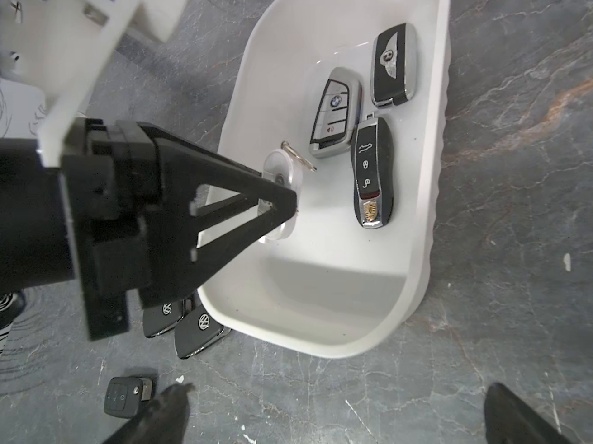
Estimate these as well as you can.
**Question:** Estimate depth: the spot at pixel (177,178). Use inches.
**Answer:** 5.1in.

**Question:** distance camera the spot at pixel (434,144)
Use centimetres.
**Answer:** 14.1cm.

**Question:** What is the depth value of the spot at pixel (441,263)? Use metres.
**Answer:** 0.186m.

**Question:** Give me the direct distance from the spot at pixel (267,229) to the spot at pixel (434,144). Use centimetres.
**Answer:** 9.8cm.

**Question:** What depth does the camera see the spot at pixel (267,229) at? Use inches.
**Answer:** 6.9in.

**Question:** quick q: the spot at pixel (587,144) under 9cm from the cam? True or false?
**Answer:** False.

